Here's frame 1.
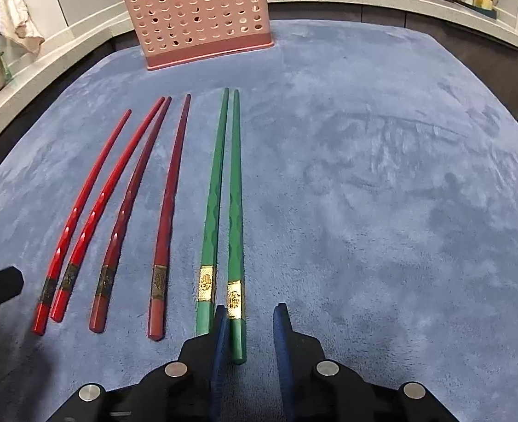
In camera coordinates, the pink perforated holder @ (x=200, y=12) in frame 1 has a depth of 11.9 inches.
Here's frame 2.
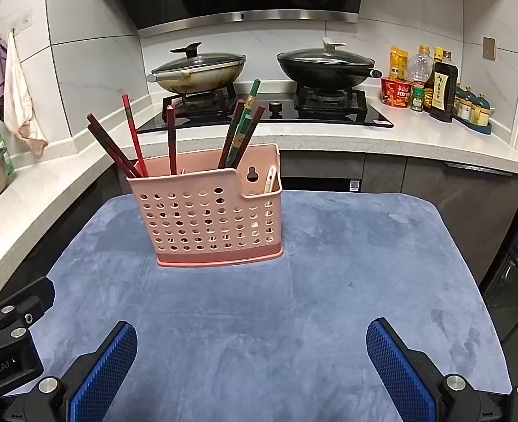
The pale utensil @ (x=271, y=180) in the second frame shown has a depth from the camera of 14.9 inches.
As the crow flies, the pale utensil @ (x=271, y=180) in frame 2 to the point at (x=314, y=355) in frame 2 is 8.8 inches.
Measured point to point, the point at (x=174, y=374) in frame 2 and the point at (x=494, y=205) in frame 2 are 39.3 inches apart.
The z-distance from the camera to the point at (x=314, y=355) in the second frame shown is 10.7 inches.
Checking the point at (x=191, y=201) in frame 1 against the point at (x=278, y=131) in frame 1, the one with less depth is the point at (x=191, y=201) in frame 1.
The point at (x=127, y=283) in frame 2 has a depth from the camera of 14.6 inches.
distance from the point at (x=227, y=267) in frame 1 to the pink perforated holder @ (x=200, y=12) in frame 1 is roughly 13.2 inches
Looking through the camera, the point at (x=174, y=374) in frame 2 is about 10.1 inches away.
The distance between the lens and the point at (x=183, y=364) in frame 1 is 2.8 inches.
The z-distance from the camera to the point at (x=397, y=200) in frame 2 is 20.0 inches.
